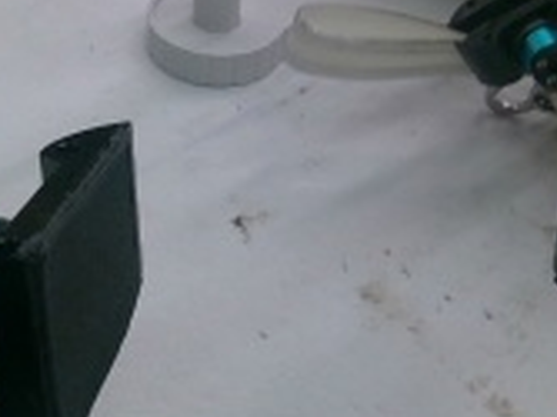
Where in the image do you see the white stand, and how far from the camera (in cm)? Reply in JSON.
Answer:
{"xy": [208, 45], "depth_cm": 29.5}

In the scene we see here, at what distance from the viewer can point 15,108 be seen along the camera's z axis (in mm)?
278

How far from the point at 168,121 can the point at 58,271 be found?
209mm

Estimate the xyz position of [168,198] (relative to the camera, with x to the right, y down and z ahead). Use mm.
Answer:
(-39, -4, 258)

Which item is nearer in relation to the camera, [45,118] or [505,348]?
[505,348]

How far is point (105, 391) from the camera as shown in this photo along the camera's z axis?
0.210m

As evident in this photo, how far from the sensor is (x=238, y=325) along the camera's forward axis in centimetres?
22.8

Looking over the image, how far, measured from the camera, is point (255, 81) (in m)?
0.303

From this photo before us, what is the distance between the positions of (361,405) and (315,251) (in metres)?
0.056

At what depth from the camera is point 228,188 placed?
0.865ft

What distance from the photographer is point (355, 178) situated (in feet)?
0.900

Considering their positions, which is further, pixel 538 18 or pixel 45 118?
pixel 45 118

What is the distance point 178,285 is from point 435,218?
97 mm

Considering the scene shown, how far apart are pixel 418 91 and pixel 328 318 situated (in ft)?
0.405

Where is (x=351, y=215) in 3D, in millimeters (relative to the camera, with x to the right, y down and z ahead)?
(27, 2, 263)

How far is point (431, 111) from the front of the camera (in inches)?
11.96

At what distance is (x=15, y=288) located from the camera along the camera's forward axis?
7.4 cm

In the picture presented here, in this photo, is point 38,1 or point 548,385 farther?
point 38,1

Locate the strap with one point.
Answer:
[378, 45]
